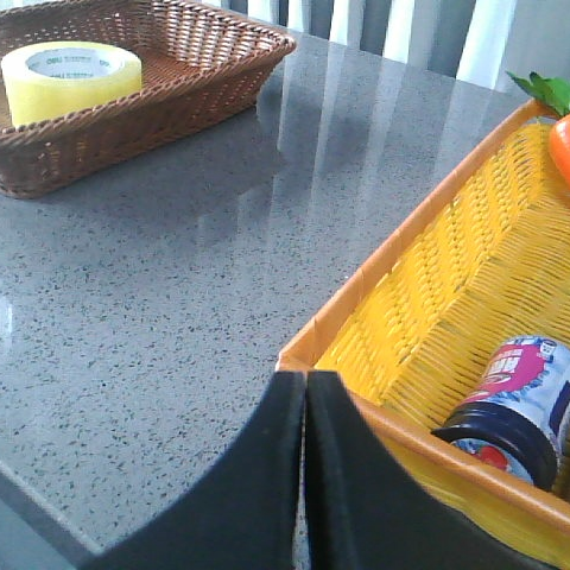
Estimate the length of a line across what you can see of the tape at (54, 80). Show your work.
True span ~ 11.4 cm
Opposite edges: (5, 89), (137, 59)
Span in the image = sqrt((137 - 5)**2 + (89 - 59)**2) = 135 px
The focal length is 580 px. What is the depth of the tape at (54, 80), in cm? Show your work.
Depth = focal length * true span / span in the image = 580 * 11.4 / 135 = 49.0 cm
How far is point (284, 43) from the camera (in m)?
0.592
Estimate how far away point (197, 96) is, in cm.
51.5
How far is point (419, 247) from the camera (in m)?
0.325
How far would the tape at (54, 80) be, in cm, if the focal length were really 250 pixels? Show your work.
Depth = focal length * true span / span in the image = 250 * 11.4 / 135 = 21.1 cm
